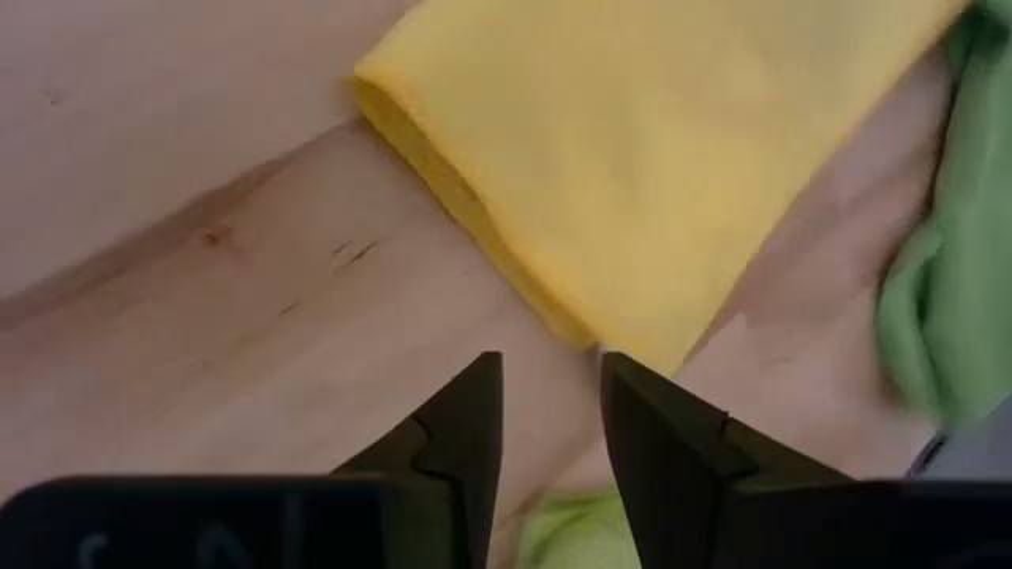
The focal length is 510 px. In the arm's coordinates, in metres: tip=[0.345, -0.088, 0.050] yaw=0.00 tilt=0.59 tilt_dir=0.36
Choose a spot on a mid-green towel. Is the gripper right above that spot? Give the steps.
Mid-green towel: pixel (946, 290)
Spot straight below the gripper: (443, 328)
Offset right in the image ≈ 0.277 m
Offset up in the image ≈ -0.006 m (measured in the arm's xy plane; from this camera angle, the point appears above the landing spot)
Image right, in the arm's axes = (cos(yaw), sin(yaw)) = (cos(0.00), sin(0.00)) = (1.000, 0.000)
Image up, in the arm's axes = (-sin(yaw), cos(yaw)) = (0.000, 1.000)
Move = offset right · image right + offset up · image up = 0.277 · (1.000, 0.000) + (-0.006) · (0.000, 1.000) = (0.277, -0.006) m
Target = tip + move = (0.345, -0.088) + (0.277, -0.006) = (0.622, -0.094) m
Length of the move = √(0.277² + (-0.006)²) = 0.277 m
Lined up (within 0.02 m)? 0.277 ≥ 0.02, so no
